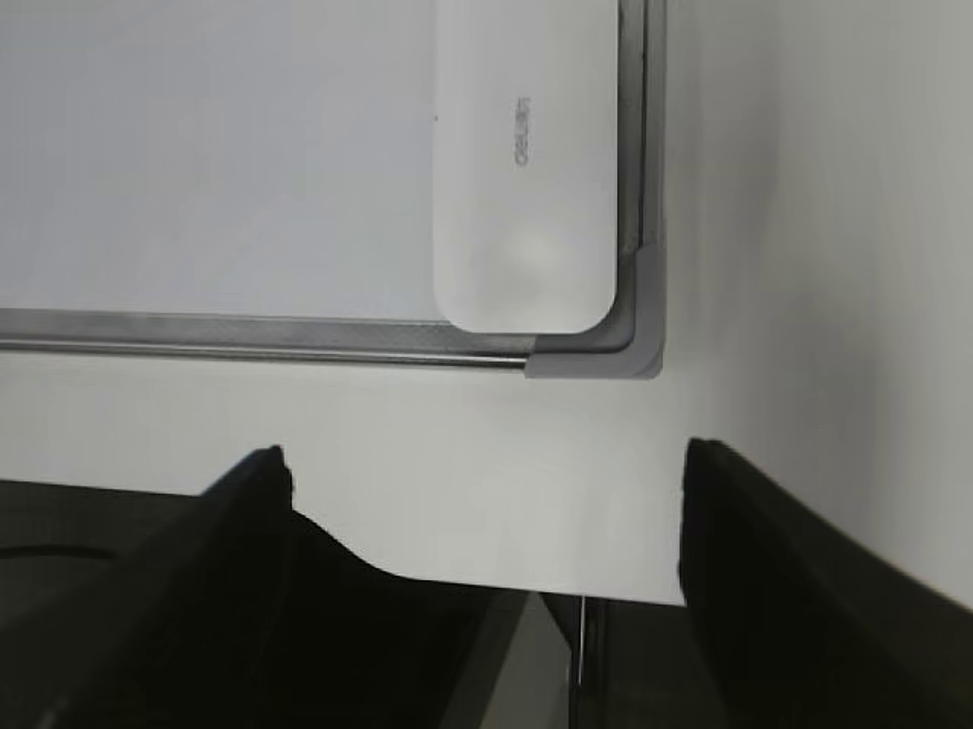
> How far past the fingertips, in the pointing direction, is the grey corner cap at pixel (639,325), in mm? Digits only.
154
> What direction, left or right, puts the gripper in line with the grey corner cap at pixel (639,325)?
right
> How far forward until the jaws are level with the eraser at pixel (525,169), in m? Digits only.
0.18
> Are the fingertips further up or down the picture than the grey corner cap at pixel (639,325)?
Down
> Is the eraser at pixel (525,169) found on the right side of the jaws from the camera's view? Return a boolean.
True
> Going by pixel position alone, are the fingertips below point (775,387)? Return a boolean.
True
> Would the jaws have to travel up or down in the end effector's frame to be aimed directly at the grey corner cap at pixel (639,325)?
down
